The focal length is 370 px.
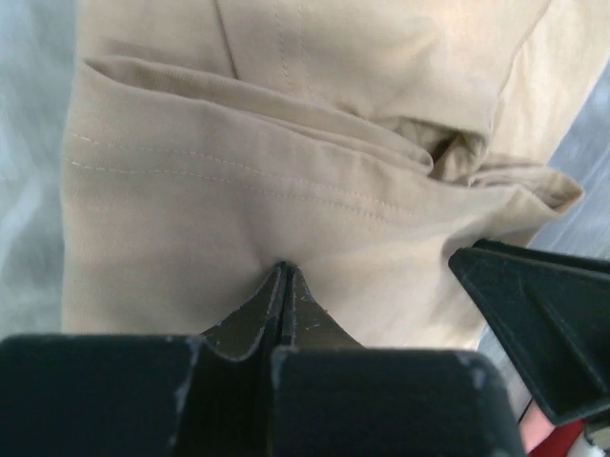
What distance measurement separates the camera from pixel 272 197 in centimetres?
12.8

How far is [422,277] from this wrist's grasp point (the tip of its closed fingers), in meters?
0.08

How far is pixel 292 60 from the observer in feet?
0.38

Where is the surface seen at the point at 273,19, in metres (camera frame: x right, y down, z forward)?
(-0.009, -0.062, 0.108)

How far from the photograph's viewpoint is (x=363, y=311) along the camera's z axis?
0.610 ft

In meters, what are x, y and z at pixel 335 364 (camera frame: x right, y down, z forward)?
(0.003, 0.011, 0.032)

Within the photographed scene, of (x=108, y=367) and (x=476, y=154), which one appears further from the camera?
(x=476, y=154)

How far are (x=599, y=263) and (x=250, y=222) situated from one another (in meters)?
0.17

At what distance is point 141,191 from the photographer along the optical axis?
0.362 feet

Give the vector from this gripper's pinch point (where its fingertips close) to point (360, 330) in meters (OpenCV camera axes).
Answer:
(0.035, 0.034, 0.043)

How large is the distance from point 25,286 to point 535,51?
22.5 centimetres

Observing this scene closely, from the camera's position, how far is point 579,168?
0.25 meters

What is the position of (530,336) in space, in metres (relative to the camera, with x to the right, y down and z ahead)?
(0.098, 0.046, 0.160)

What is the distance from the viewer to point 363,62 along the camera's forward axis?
127 millimetres

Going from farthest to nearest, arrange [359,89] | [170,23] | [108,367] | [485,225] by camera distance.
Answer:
[485,225], [359,89], [170,23], [108,367]

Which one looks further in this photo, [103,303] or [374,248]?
[374,248]

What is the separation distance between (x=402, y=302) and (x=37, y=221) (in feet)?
0.53

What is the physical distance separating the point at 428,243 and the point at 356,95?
3.31 inches

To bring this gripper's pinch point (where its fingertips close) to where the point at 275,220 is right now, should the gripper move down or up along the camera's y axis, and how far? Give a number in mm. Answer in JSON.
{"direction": "up", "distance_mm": 21}

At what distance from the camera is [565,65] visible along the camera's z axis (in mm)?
186

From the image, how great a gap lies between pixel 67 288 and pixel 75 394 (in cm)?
9.8

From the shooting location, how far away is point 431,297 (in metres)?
0.21

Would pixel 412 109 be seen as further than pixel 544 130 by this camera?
No

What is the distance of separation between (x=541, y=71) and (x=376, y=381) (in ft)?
0.68

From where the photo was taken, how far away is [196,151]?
11.2 cm

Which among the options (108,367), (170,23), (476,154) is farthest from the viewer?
(476,154)

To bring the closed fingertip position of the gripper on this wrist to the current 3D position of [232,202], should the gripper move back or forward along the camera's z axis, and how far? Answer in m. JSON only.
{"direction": "back", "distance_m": 0.025}
